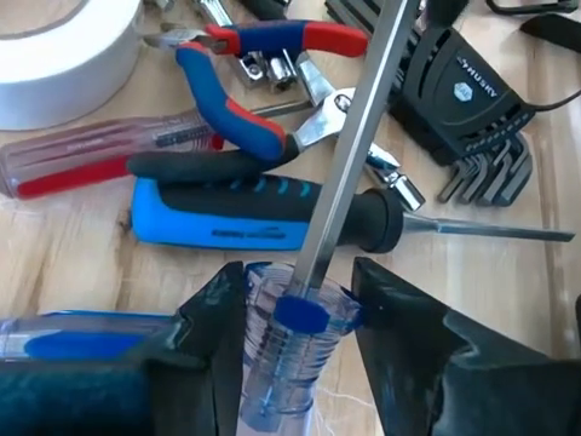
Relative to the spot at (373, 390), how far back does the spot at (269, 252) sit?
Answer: Approximately 0.100 metres.
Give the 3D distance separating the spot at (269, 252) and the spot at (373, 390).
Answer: 0.106 metres or so.
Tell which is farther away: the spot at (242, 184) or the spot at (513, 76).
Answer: The spot at (513, 76) lies farther out.
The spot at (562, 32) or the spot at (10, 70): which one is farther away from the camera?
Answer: The spot at (562, 32) sits farther back.
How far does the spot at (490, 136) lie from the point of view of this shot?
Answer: The camera is 0.242 metres from the spot at (490, 136).
